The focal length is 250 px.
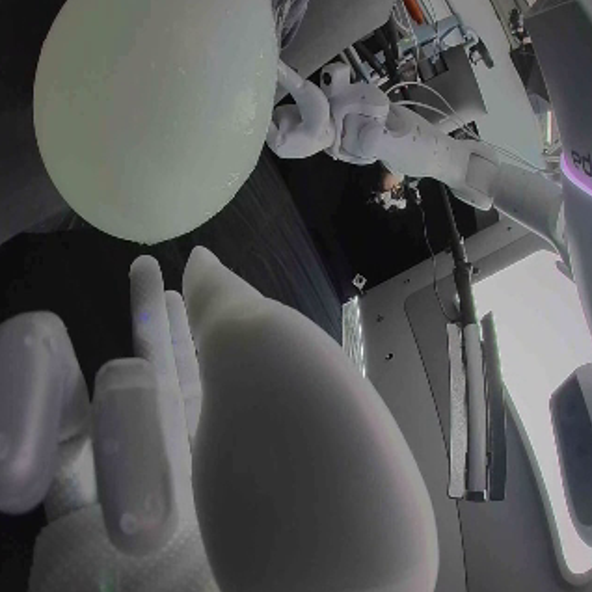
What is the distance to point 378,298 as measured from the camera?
2.922 m

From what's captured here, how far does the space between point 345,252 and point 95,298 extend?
280.7 cm

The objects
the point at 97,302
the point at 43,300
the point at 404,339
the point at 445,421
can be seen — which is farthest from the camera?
the point at 404,339

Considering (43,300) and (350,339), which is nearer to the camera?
(43,300)

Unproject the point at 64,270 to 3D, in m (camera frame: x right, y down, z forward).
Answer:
(-0.555, -0.078, 0.439)

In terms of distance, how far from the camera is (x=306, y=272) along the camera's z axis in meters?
2.354

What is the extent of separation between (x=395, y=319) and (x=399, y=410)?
3.003 feet

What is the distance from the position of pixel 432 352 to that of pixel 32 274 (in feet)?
7.789

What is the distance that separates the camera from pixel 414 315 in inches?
93.20

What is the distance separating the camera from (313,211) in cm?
293.5

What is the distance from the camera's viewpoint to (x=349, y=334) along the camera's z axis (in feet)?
9.103

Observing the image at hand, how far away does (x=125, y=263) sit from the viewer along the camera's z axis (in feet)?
2.075

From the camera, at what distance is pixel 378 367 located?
2.177 metres

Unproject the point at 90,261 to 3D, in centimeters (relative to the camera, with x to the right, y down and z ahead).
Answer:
(-53.7, -9.9, 51.9)

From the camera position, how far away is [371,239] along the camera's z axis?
292.1cm

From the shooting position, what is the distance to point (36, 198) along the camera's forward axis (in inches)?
7.36

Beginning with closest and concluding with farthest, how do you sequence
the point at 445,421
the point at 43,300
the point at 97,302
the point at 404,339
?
the point at 43,300 < the point at 97,302 < the point at 445,421 < the point at 404,339

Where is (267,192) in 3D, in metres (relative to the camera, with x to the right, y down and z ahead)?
(-0.231, -0.735, 2.170)

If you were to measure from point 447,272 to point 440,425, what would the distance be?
1.477m

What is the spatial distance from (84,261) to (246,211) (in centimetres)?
120.2

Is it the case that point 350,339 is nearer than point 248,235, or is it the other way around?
point 248,235

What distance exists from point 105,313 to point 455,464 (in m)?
0.901
